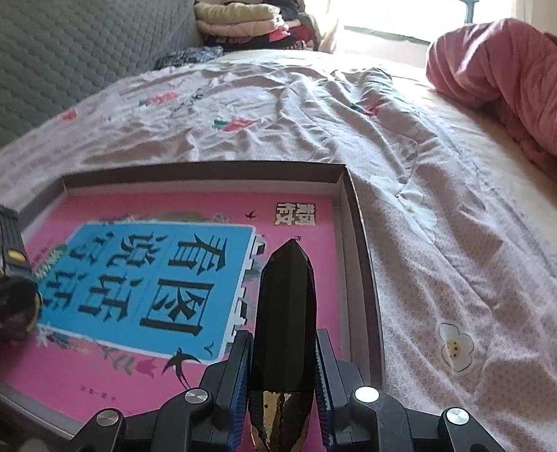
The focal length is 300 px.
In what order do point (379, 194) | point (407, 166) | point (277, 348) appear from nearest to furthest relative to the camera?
point (277, 348) → point (379, 194) → point (407, 166)

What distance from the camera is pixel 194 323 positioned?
150 millimetres

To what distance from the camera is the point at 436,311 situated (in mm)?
152

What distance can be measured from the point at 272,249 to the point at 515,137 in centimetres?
65.9

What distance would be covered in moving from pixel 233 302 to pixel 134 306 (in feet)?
0.20

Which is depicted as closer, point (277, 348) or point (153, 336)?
point (277, 348)

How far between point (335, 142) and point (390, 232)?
17.3 cm

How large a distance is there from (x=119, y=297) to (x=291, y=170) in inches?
6.55

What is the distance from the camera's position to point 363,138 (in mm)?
385

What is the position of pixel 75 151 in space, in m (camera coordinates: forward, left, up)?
(0.386, 0.323, 0.131)

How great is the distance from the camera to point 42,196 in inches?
9.39

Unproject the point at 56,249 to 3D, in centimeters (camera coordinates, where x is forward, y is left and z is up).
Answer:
(20.7, 19.4, -1.4)

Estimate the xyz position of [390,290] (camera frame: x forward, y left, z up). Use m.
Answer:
(0.172, -0.069, -0.039)

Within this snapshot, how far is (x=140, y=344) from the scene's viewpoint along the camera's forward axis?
5.43 inches

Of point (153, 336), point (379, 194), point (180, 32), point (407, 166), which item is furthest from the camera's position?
point (180, 32)

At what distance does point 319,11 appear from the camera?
1.95 m

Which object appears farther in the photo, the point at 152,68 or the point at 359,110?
the point at 152,68

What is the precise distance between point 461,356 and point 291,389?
11.6 cm

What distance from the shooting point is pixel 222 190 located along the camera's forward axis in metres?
0.26

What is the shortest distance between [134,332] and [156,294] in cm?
3.0

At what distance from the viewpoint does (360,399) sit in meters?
0.07

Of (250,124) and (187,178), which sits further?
(250,124)

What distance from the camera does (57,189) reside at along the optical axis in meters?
0.26
